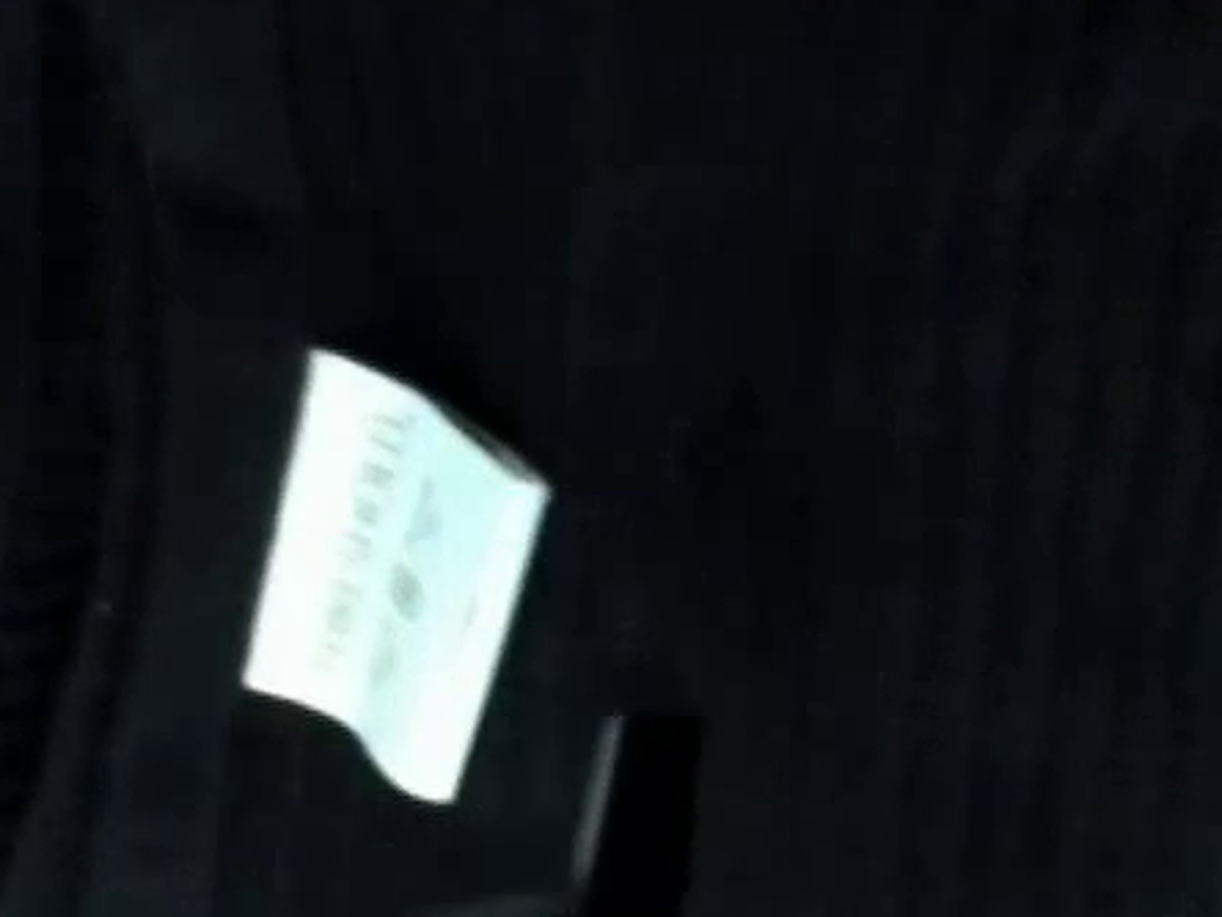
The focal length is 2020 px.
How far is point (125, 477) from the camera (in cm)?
22.6
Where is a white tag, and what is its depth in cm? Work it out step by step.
Location: (411, 499)
Endpoints: (272, 548), (510, 614)
Size in pixels = sqrt((510 - 272)**2 + (614 - 548)**2) = 247 px
True size ~ 2.9 cm
Depth = focal length * true size / size in pixels = 2020 * 2.9 / 247 = 23.7 cm
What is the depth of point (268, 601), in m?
0.236
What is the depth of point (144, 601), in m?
0.231
